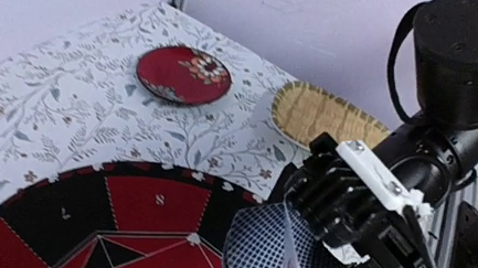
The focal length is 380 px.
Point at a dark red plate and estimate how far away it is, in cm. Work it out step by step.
Pixel: (184, 73)
Opposite edges: (138, 61), (228, 90)
Span in the image = √((228 − 138)² + (90 − 61)²) = 95 px
True span ≈ 15.6 cm
Depth = focal length × true span / span in the image = 380 × 15.6 / 95 = 62.4 cm
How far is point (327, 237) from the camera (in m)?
0.140
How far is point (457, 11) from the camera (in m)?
0.182
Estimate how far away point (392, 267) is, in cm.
19.4
